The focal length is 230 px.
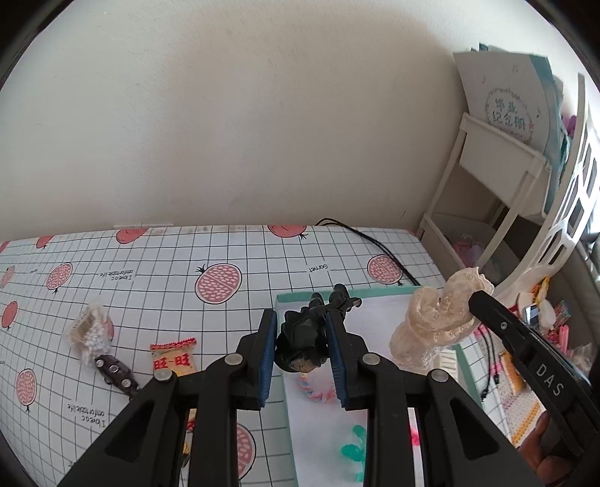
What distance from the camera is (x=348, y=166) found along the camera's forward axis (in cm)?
41.8

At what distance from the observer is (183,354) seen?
0.649ft

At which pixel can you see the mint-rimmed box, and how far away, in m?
[379, 291], 0.291 m

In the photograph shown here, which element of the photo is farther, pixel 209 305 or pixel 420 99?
pixel 420 99

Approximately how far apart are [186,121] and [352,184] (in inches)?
13.38

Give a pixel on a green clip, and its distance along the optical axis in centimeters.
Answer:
(354, 448), 15.2 centimeters

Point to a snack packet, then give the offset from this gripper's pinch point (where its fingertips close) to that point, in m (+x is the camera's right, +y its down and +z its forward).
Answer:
(173, 358), offset (-0.126, 0.066, 0.061)

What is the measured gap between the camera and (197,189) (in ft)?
1.319

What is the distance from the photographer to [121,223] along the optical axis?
1.326 feet

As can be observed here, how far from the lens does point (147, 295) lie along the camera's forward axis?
0.263 m

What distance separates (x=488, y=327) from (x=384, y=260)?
0.265 meters

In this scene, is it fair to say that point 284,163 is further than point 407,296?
Yes

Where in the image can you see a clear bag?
(88,330)

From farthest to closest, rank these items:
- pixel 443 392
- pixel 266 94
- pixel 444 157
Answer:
pixel 444 157 → pixel 266 94 → pixel 443 392

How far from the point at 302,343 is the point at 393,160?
0.432m

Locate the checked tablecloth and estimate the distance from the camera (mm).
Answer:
(169,269), 300 mm

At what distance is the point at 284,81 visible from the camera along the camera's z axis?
287mm

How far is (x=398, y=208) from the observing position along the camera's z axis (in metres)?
0.503

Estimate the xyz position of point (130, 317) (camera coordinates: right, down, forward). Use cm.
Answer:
(-21.8, 7.7, 23.3)

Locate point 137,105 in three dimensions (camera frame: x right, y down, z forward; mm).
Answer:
(-277, -262, 256)

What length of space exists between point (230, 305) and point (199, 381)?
211 mm

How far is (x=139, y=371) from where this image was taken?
190 millimetres
